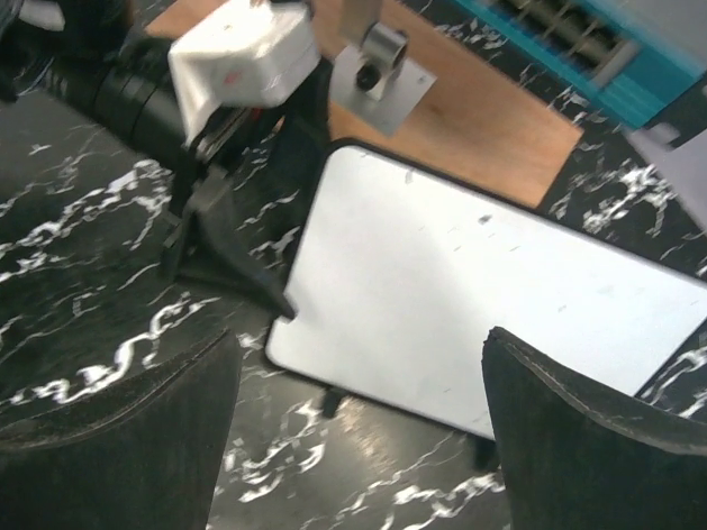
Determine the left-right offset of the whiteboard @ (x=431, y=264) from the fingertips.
Right by 55mm.
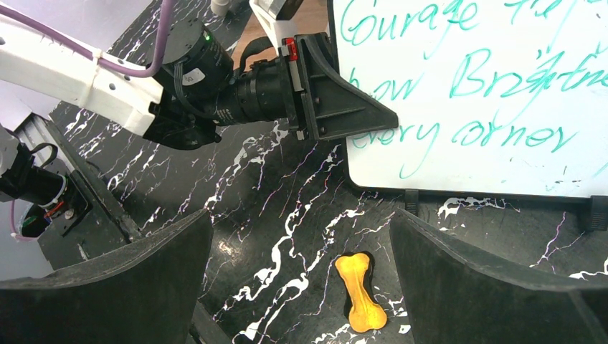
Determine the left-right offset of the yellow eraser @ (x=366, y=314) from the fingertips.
Right by 66mm.
